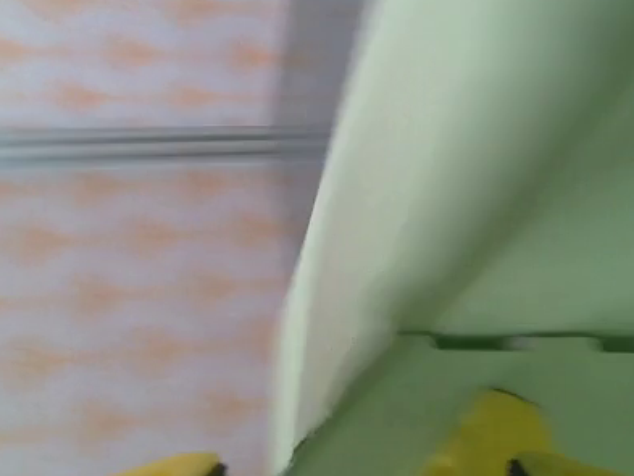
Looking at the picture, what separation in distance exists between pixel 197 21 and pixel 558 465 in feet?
2.093

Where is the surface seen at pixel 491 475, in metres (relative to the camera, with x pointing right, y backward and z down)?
(0.037, -0.131, 0.051)

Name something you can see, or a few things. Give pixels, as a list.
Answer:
- paper box (567, 102)

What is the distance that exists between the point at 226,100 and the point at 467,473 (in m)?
0.685

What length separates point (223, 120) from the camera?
798mm

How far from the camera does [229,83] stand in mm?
737

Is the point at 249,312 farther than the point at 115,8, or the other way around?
the point at 249,312

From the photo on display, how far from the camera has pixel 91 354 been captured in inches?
27.21

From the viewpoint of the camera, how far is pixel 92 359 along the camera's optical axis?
689 mm

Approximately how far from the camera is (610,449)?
0.153 m

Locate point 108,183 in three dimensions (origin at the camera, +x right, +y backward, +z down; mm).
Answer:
(-252, -789, -67)

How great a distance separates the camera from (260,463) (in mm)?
664

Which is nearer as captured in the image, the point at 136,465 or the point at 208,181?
the point at 136,465

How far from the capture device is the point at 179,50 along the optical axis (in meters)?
0.683

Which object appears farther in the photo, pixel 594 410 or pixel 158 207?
pixel 158 207

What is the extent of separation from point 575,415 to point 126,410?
23.49 inches

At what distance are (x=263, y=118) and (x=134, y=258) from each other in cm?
23.3

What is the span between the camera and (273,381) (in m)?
0.671
